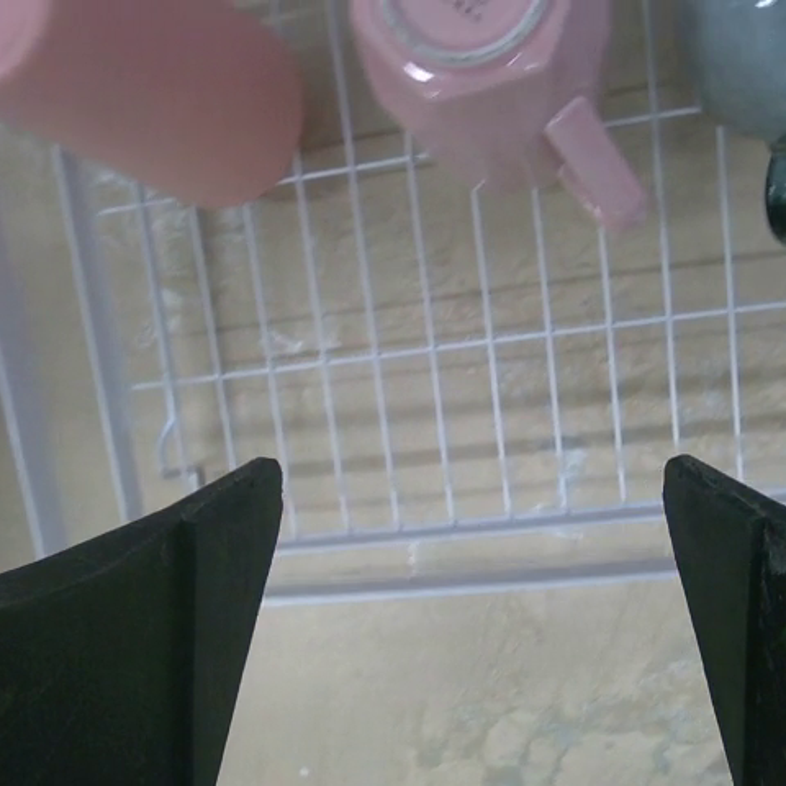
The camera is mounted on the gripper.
Q1. If the pale pink mug @ [474, 56] were turned to face toward the salmon-red tumbler @ [123, 84], which way would it face in the image, right or left?
A1. left

Q2. If the photo is flipped horizontally, on which side of the pale pink mug @ [474, 56] would the salmon-red tumbler @ [123, 84] appear: right or left?
A2. right

